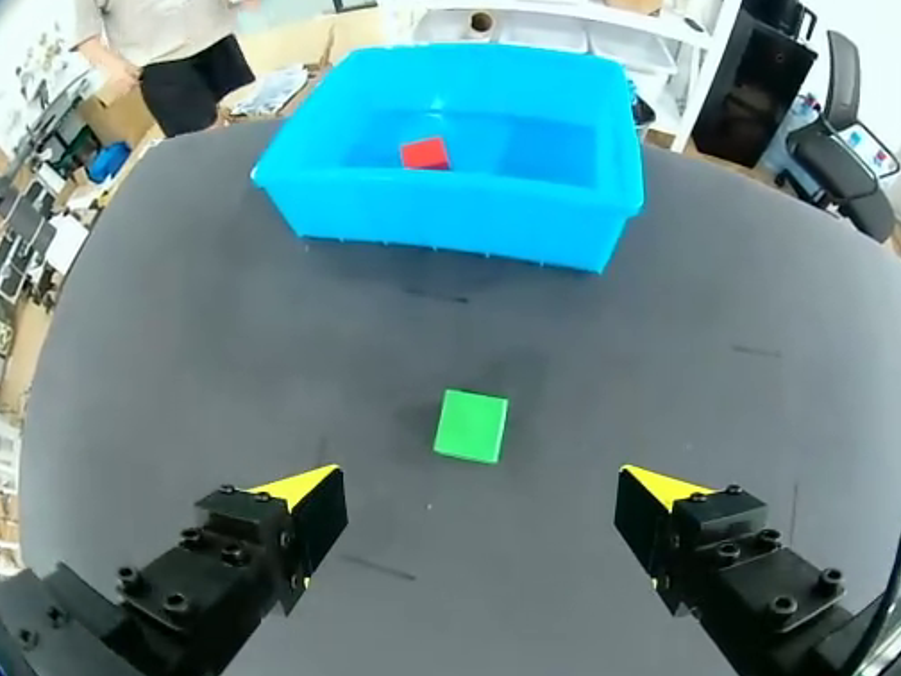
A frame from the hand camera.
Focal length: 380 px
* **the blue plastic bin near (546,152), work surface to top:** 0.07 m
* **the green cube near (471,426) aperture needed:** 0.03 m
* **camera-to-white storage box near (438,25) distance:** 1.07 m
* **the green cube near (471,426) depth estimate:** 0.17 m
